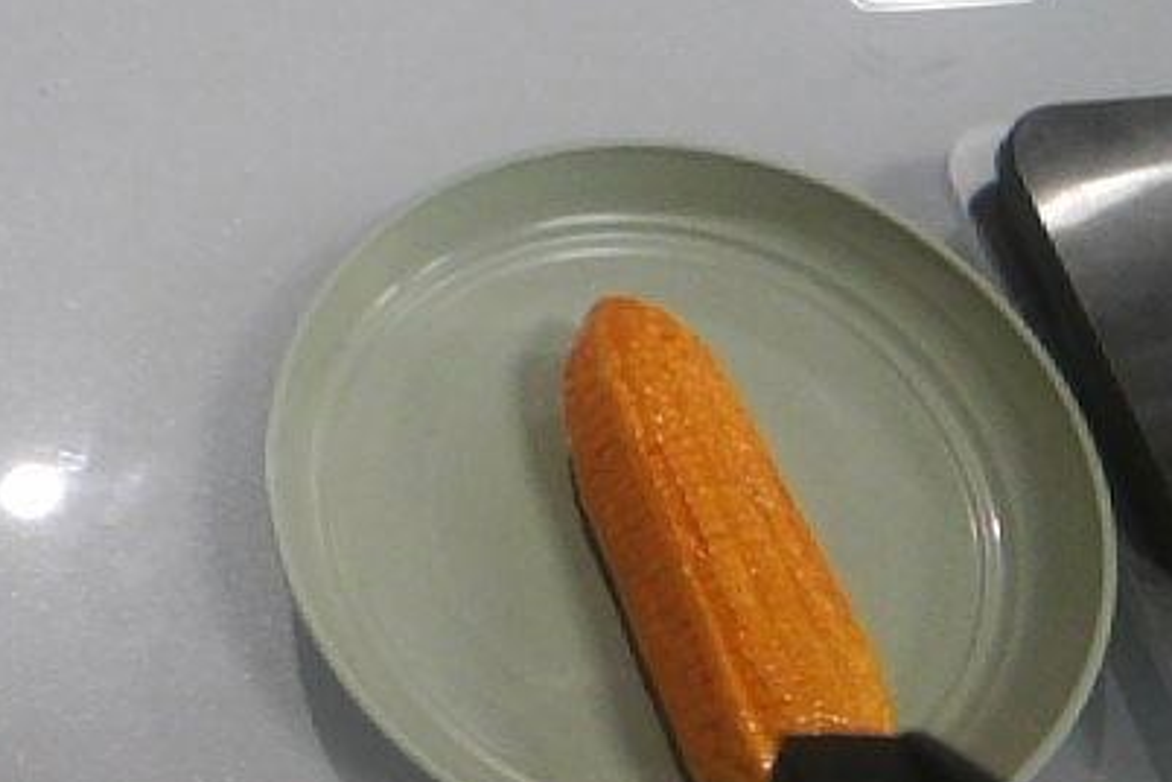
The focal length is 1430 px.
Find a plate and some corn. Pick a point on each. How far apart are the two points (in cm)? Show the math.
Plate: pixel (418, 477), depth ≈ 34.9 cm
Corn: pixel (718, 550), depth ≈ 30.6 cm
Gap in the image plane ≈ 6.5 cm
Depth gap = 34.9 - 30.6 = 4.3 cm
Total distance = sqrt(gap in the image plane^2 + depth gap^2) = sqrt(6.5^2 + 4.3^2) = 7.8 cm
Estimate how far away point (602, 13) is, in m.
0.447
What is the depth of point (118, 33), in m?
0.429
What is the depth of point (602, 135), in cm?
42.2
